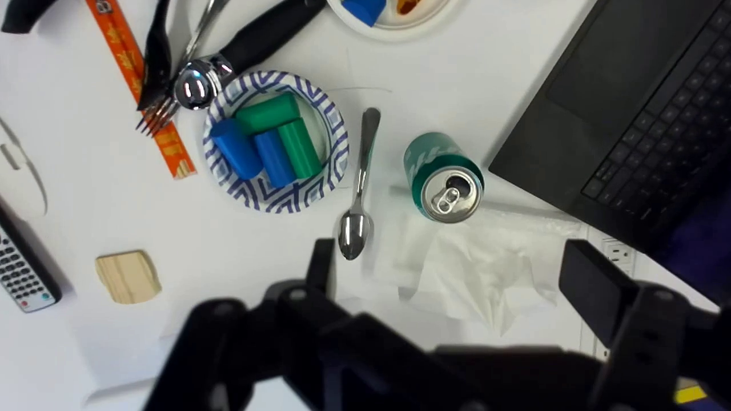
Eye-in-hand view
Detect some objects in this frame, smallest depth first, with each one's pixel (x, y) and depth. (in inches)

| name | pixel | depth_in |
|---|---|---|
| green soda can | [446, 186] | 14.1 |
| green cylinder | [274, 112] | 16.9 |
| blue cylinder | [239, 150] | 17.0 |
| blue cylinder | [272, 152] | 17.3 |
| green cylinder | [300, 150] | 17.4 |
| patterned paper bowl | [325, 123] | 17.7 |
| silver fork | [155, 119] | 18.0 |
| black laptop | [628, 135] | 18.3 |
| orange chopstick packet | [171, 152] | 18.8 |
| silver spoon | [356, 225] | 19.6 |
| remote control | [22, 275] | 19.6 |
| wooden block | [130, 277] | 21.0 |

